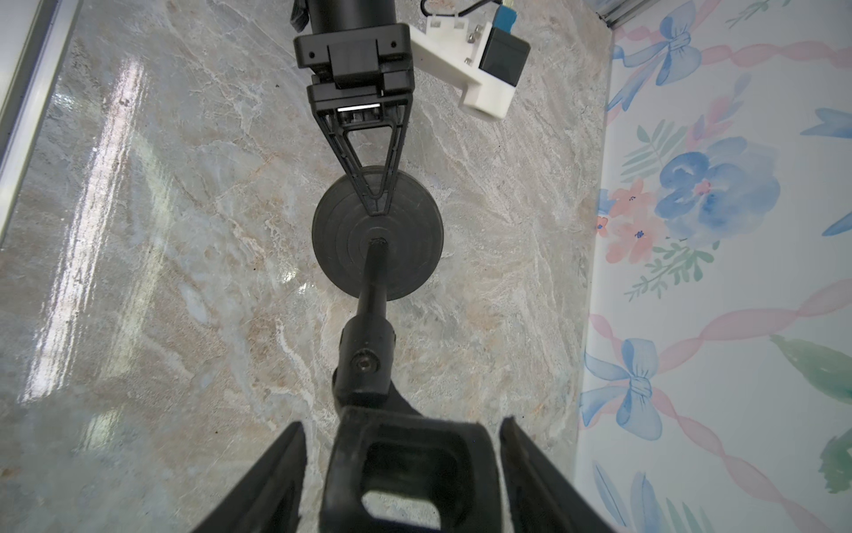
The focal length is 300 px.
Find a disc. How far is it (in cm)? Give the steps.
Position in the image: (344, 230)
Edges: (313, 243), (443, 230)
Apparent size = sqrt((443 - 313)**2 + (243 - 230)**2) = 131 px
Physical size ~ 10.9 cm
Depth = focal length * physical size / apparent size = 300 * 10.9 / 131 = 25.0 cm
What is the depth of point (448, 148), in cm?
40.5
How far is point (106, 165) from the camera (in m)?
0.24
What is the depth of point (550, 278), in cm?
50.3
